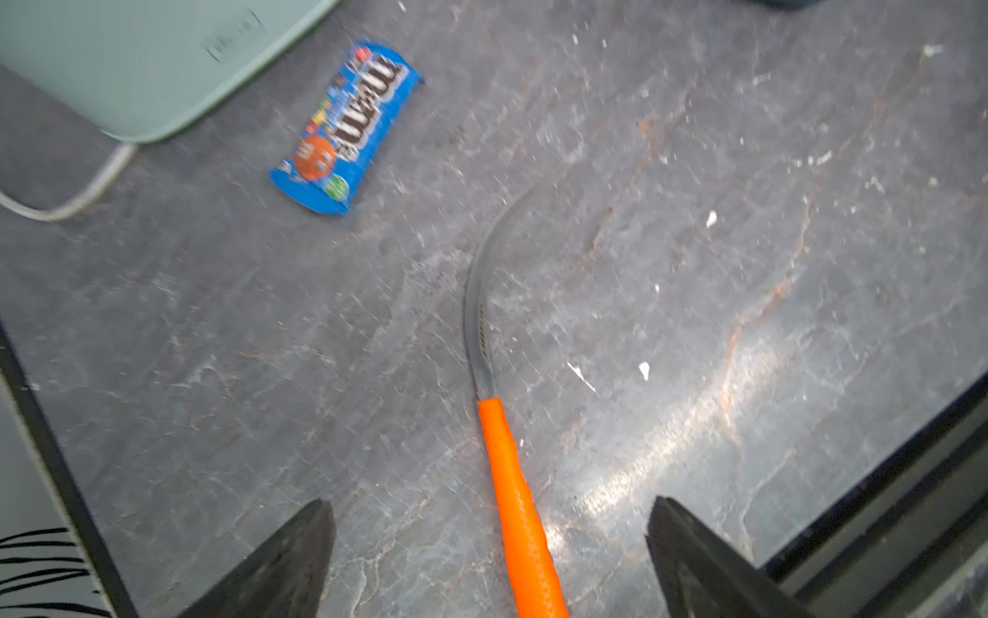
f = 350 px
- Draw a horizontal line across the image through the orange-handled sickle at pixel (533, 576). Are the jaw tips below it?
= no
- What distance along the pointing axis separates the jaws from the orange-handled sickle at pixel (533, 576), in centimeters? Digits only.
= 5.7
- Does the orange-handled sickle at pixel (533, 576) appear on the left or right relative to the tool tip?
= right
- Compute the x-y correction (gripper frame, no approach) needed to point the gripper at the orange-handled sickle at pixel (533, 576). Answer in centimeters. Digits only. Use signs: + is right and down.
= [2.6, 14.0]
